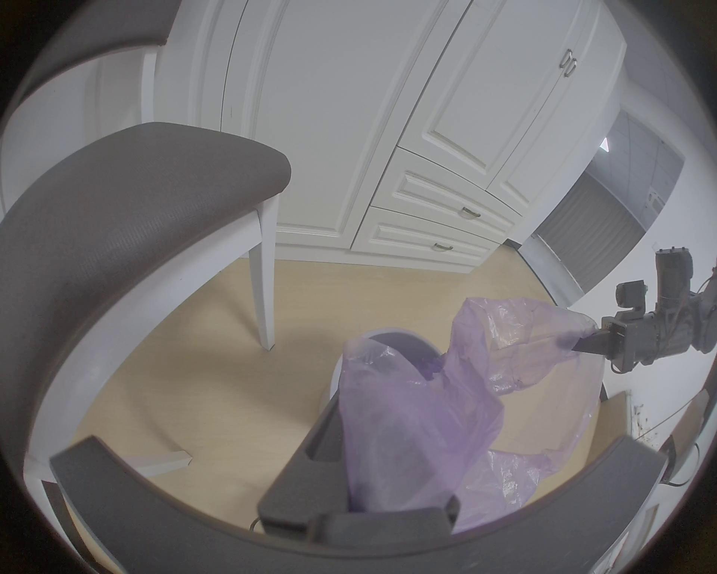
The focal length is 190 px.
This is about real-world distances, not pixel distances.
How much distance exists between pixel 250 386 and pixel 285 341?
0.471ft

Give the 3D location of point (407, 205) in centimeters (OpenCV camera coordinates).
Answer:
(15.2, -25.7, 56.9)

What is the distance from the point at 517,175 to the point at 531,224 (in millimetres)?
1846

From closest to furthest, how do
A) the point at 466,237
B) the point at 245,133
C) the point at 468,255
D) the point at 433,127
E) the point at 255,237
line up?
the point at 255,237 → the point at 245,133 → the point at 433,127 → the point at 466,237 → the point at 468,255

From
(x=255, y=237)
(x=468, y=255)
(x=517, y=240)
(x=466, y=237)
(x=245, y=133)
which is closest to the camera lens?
(x=255, y=237)

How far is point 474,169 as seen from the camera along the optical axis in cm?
49.6

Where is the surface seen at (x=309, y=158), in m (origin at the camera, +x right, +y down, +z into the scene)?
(-0.115, -0.302, 0.393)

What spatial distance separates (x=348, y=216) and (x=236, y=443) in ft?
2.118

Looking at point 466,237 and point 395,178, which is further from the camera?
point 466,237

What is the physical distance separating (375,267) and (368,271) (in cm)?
5.2

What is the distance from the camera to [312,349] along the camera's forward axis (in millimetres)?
496

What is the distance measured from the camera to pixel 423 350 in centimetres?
34.1

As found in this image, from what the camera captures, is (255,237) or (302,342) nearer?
(255,237)

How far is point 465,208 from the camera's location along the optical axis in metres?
0.611

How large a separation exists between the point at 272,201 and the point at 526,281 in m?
2.134

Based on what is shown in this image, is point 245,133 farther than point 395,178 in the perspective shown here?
No

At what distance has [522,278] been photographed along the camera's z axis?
4.849 ft

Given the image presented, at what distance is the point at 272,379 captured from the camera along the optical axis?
0.412m

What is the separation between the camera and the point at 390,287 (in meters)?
0.748

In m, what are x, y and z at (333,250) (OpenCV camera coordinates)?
(-0.088, -0.131, 0.666)

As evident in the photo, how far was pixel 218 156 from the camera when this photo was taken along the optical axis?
0.389 feet

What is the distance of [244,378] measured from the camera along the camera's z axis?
38.9 centimetres

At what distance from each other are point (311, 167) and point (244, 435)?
0.626 meters
